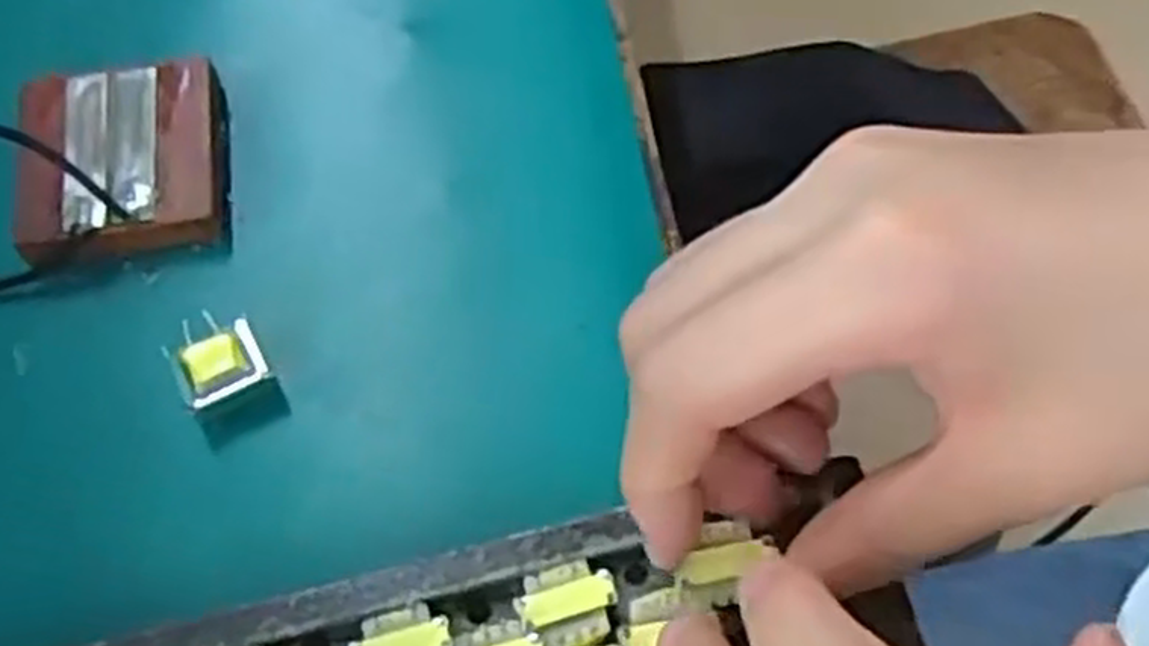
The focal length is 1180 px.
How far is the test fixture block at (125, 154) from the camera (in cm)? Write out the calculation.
Edges: (16, 163), (230, 163)
Physical span ≈ 5.3 cm
Span in the image = 230 − 16 = 214 px
Distance from the camera = focal length × physical span / span in the image = 1180 × 5.3 / 214 = 29.2 cm
